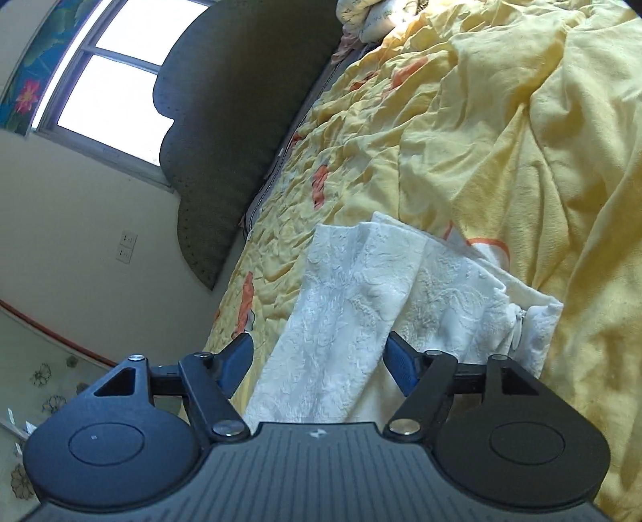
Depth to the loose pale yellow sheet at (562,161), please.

~9.0 centimetres

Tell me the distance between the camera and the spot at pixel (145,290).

~146.4 centimetres

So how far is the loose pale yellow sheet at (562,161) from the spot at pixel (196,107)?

~154.2 centimetres

